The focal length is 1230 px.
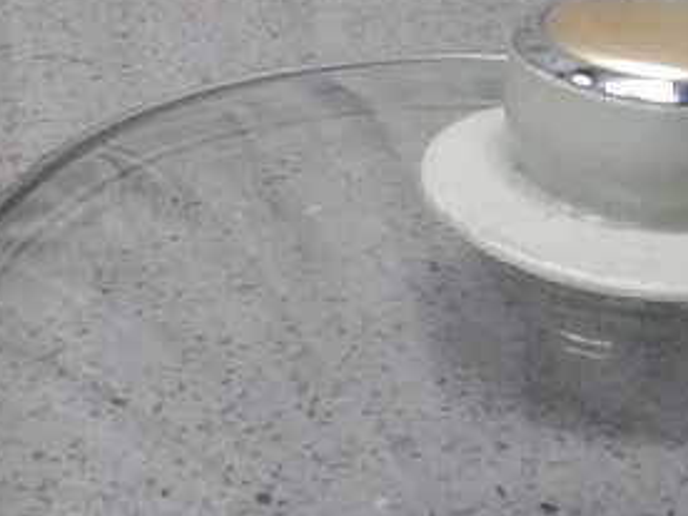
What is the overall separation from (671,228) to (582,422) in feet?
0.12

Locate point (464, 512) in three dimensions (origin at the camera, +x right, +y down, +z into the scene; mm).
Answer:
(19, 41, 196)

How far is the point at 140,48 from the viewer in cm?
35.5

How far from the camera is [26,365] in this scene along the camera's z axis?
0.723ft

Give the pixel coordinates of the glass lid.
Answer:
(464, 504)

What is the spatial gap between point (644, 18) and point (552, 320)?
60 mm

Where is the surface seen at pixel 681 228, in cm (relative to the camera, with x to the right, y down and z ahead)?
(5.7, -0.5, 21.5)

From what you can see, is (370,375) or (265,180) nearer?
(370,375)

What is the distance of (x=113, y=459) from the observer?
20.0 centimetres

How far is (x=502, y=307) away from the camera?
0.25m

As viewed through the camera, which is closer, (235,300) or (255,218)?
(235,300)

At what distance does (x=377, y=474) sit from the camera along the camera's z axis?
202 millimetres

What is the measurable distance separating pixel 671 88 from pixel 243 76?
16.2 cm

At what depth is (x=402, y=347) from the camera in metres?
0.23

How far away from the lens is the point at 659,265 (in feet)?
0.68

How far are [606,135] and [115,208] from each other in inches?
4.52

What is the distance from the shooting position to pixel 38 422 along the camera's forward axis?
0.677ft

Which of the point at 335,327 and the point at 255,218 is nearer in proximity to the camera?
the point at 335,327
